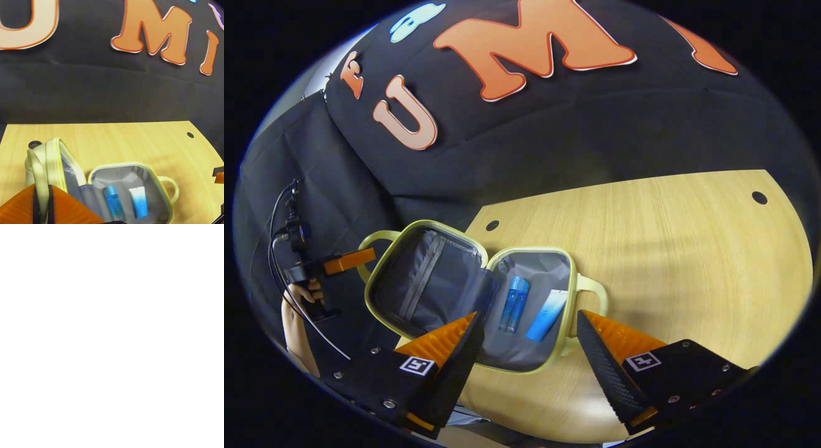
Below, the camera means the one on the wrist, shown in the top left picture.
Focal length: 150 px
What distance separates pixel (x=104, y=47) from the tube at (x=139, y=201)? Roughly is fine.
about 547 millimeters
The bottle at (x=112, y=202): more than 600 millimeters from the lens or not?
no
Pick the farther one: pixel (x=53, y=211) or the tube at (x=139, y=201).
the tube at (x=139, y=201)
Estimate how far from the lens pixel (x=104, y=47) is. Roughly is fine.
about 450 millimeters
